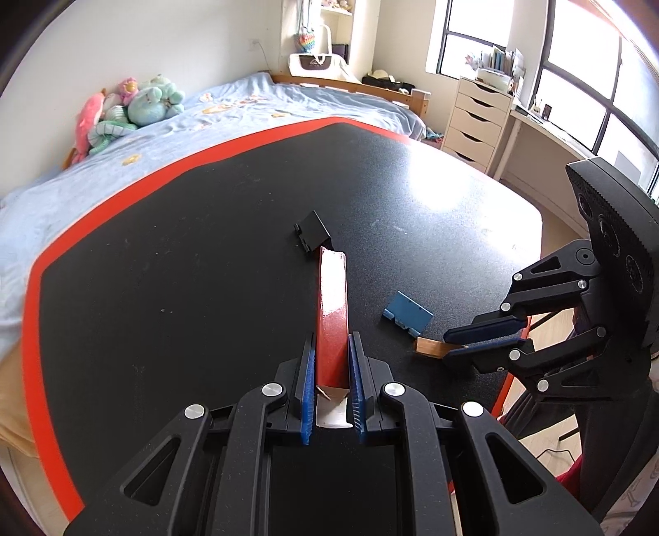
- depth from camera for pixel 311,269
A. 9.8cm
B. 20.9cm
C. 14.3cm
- B
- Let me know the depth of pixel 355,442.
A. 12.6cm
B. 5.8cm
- A
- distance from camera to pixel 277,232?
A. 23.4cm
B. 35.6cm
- A
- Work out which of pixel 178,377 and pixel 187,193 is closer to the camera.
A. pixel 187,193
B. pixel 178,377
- B
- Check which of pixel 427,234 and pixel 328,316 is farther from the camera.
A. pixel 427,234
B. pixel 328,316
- A
